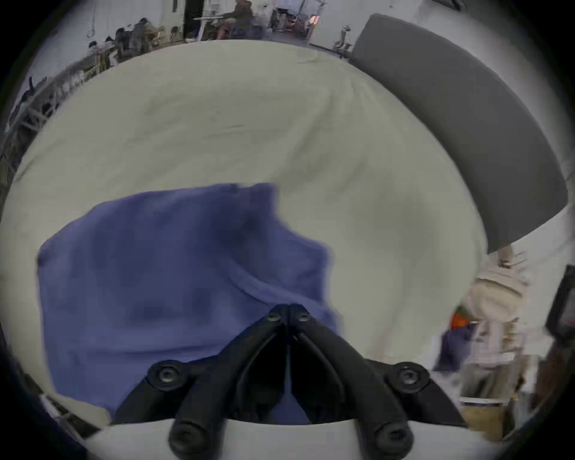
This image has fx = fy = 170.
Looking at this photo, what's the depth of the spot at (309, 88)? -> approx. 11.6 in
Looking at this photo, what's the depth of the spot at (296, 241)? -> approx. 5.3 in
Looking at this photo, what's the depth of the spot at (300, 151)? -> approx. 7.7 in
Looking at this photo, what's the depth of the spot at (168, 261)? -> approx. 4.4 in
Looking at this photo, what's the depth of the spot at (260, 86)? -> approx. 9.9 in
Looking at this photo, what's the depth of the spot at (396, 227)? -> approx. 7.7 in
